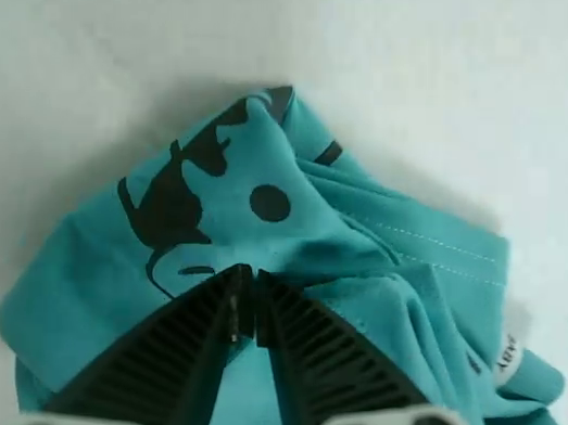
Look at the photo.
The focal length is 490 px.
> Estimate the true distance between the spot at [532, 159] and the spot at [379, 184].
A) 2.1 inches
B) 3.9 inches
A) 2.1 inches
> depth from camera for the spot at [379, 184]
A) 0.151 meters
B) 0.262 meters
A) 0.151 meters
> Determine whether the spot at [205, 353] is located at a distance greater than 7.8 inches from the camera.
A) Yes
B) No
B) No
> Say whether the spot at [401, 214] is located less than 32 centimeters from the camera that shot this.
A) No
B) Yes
B) Yes
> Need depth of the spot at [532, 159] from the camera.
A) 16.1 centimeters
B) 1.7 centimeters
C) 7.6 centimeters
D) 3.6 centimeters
A) 16.1 centimeters
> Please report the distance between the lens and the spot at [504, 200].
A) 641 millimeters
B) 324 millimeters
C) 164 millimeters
C) 164 millimeters
